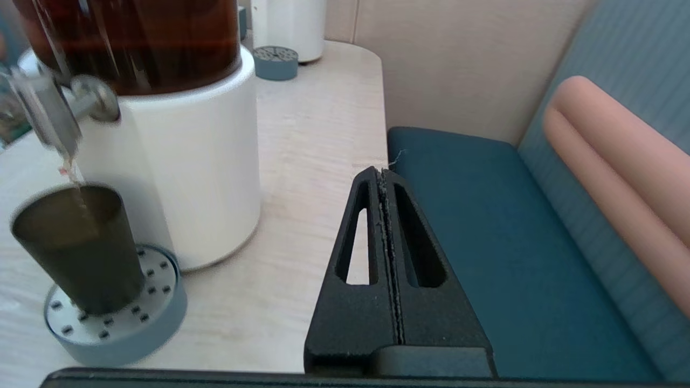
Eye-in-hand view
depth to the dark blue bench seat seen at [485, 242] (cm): 94.8
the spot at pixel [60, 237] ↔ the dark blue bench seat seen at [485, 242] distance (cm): 91.0
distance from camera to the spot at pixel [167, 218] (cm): 36.8
